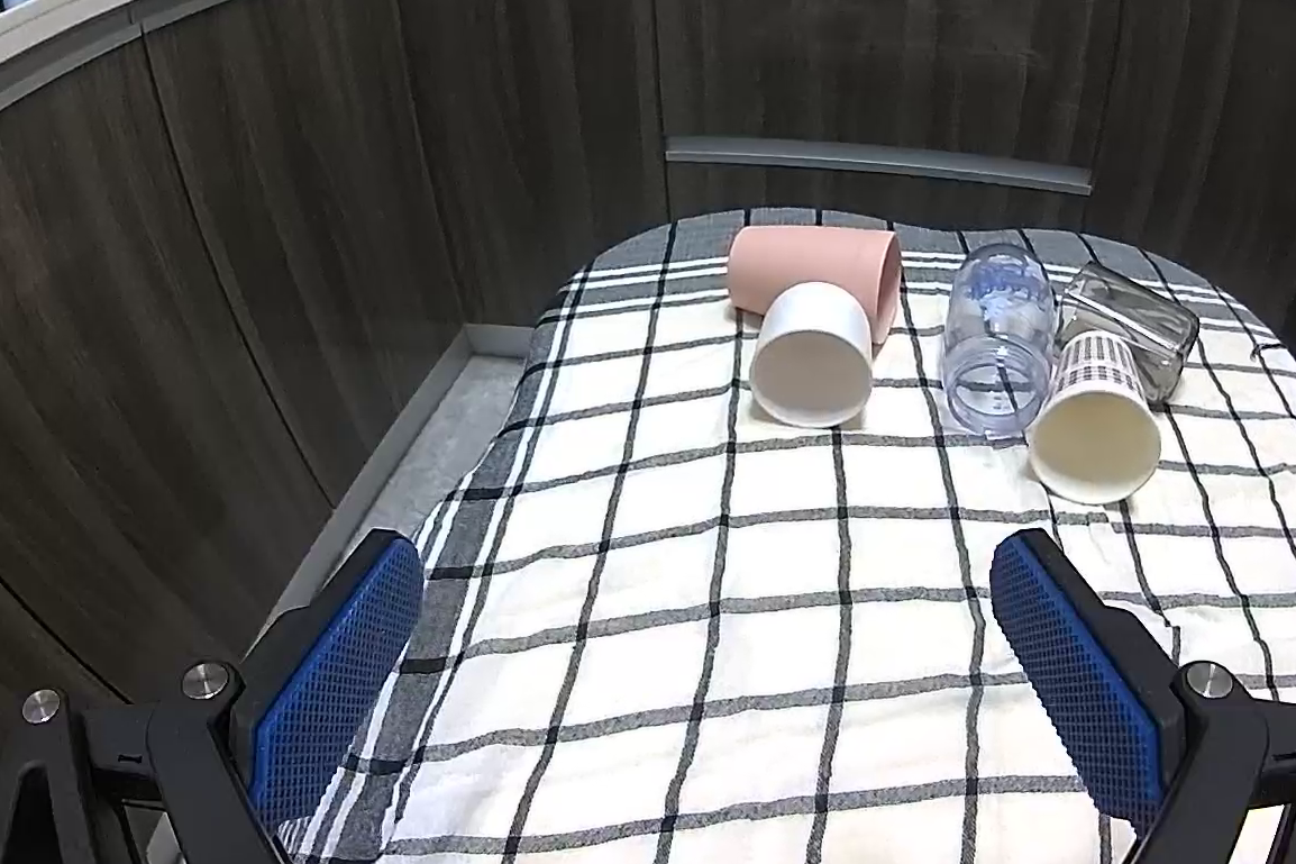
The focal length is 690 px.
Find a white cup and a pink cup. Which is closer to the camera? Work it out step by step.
White cup: pixel (811, 360), depth: about 37.1 cm
Pink cup: pixel (773, 258), depth: about 44.5 cm
Compare the depths: 37.1 < 44.5
Answer: white cup
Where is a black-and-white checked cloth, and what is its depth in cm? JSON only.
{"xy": [711, 749], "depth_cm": 24.3}
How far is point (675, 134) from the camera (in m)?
0.91
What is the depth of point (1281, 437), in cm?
35.1
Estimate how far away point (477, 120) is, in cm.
94.7
